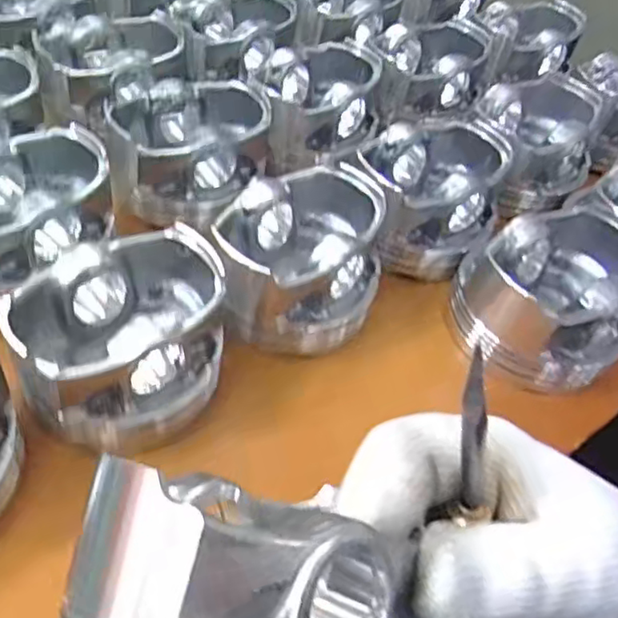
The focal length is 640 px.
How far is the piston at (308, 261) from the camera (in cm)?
29.6
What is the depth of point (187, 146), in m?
0.309
